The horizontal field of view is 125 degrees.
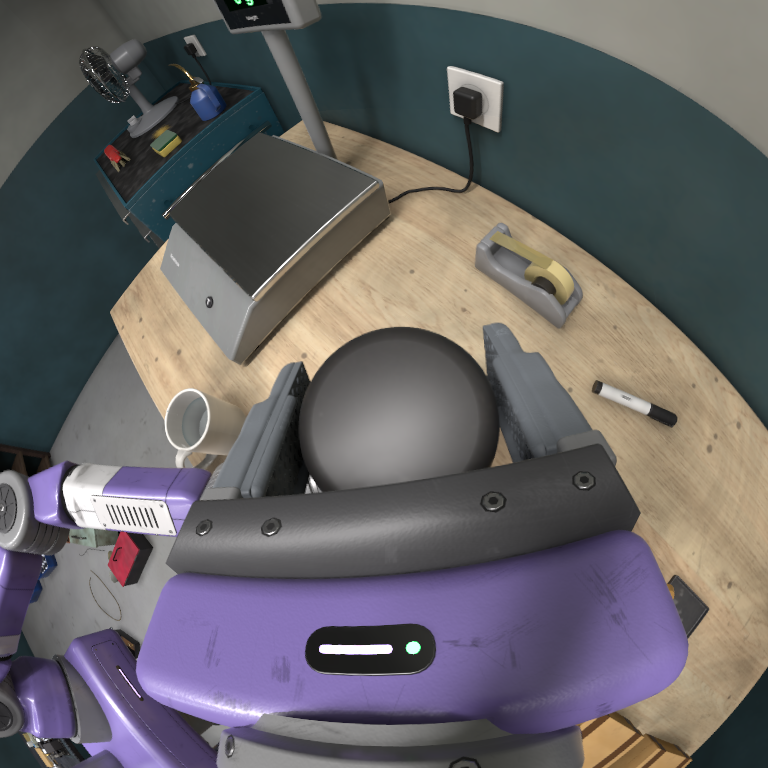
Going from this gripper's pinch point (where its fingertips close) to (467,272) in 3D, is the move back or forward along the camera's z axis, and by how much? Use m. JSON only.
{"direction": "forward", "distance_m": 0.318}

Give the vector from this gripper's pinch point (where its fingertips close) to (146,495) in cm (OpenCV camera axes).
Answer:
(-22.7, 11.0, 11.1)

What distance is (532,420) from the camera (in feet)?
0.29

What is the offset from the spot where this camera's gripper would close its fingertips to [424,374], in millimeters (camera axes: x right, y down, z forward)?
(7, 3, -42)

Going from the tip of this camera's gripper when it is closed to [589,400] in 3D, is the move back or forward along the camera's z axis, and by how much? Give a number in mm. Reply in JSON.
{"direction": "forward", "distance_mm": 244}

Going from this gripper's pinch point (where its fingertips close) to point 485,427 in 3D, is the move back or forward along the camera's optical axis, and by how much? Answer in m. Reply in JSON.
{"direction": "back", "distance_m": 0.049}

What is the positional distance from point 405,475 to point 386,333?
0.05 metres

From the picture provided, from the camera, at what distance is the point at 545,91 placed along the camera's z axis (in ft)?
0.90

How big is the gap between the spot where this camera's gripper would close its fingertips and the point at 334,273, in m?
0.40

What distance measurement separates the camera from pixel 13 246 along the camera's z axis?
0.91 m

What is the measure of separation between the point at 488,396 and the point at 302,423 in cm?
6.2

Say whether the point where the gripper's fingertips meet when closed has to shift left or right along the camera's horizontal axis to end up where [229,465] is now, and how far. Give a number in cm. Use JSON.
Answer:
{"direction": "left", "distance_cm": 5.3}

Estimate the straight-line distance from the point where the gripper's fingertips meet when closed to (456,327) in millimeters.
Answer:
321

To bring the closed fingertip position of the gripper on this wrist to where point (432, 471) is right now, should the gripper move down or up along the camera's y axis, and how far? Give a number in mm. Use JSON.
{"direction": "down", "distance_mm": 32}

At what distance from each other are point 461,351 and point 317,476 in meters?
0.06

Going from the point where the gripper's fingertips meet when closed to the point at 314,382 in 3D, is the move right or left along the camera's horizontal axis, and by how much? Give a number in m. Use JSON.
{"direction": "left", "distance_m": 0.029}

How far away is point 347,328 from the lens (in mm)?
482

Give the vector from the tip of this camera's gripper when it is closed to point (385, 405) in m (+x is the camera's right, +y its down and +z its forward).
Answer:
(-0.005, 0.013, -0.043)

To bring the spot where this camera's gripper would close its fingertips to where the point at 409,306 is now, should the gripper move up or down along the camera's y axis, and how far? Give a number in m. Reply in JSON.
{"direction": "up", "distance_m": 0.100}

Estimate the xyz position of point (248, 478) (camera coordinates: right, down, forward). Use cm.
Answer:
(-3.9, 2.7, 9.3)
